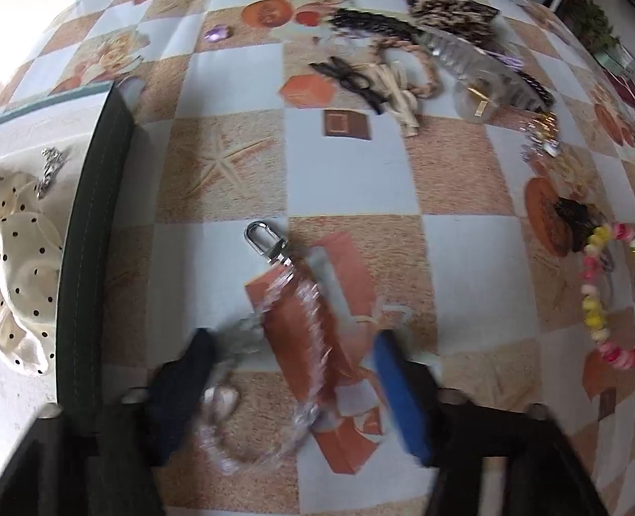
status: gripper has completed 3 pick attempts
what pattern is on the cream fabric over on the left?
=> it has small black polka dots.
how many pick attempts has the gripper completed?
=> it has completed 3 pick attempts.
Can you tell me whether the silver snap hook at pixel (x=263, y=240) or the point at (x=164, y=55) is closer to the camera?
=> The silver snap hook at pixel (x=263, y=240)
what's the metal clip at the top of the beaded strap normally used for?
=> attaching it to something, like keys or a bag
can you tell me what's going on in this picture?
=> a gripper is positioned over a beaded loop with a silver clip on a checkered tablecloth, with hair ties, a beaded band and other small accessories around it.
